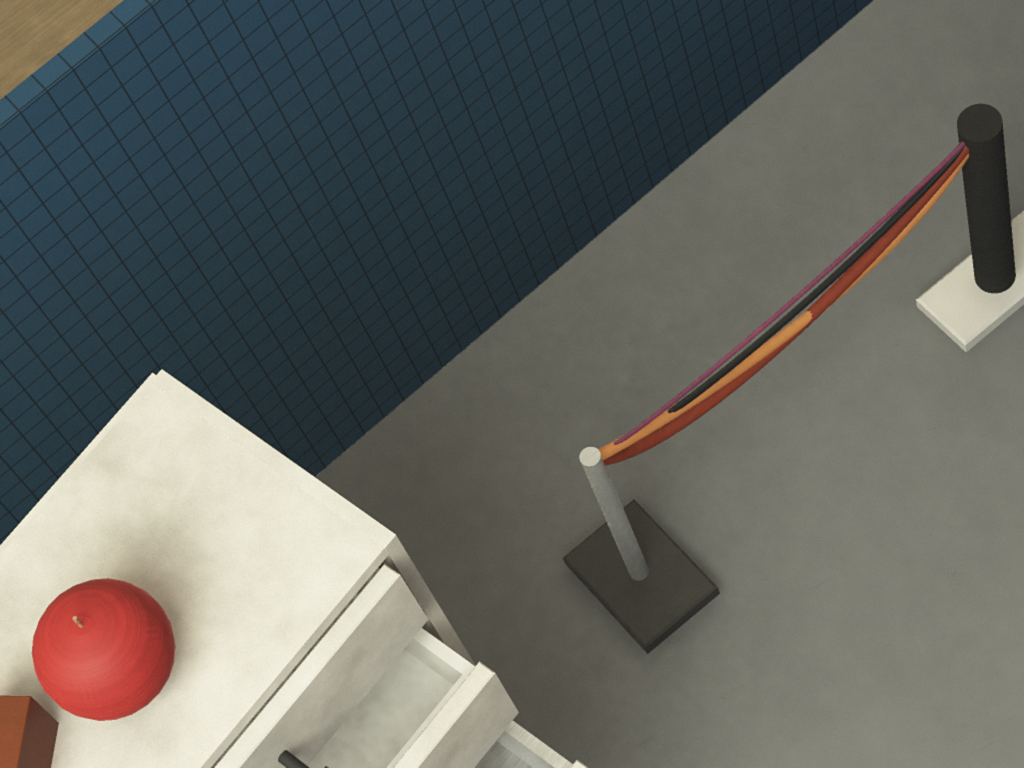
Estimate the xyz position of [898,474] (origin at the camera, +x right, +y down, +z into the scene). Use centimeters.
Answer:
(27.4, 6.4, 190.3)

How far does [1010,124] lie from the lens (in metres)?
2.012

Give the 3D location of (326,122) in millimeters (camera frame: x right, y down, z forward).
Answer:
(-148, -208, 2139)

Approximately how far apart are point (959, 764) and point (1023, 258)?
0.381m

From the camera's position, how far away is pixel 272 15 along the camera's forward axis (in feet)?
6.586

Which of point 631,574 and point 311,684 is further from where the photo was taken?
point 631,574

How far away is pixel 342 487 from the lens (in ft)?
6.530

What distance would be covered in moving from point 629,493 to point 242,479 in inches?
18.78

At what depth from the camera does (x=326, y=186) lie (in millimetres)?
2196

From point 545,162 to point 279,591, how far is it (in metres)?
0.968

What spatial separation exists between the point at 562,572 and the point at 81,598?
0.555 meters

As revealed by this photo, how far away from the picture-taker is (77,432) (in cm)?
219.0

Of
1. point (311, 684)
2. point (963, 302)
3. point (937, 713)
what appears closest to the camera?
point (311, 684)

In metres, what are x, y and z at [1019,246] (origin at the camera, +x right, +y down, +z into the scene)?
(0.368, -0.100, 1.947)

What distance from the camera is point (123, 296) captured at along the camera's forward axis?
6.929 feet

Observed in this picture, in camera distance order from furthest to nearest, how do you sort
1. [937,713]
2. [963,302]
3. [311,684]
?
[963,302], [937,713], [311,684]

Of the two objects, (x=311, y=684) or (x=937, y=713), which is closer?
(x=311, y=684)

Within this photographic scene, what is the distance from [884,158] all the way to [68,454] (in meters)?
0.706

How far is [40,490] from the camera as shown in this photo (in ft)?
7.247

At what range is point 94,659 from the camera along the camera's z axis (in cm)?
141.9

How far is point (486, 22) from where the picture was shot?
219.4cm

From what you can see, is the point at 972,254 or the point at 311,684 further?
the point at 972,254

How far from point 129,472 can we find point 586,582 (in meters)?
0.457
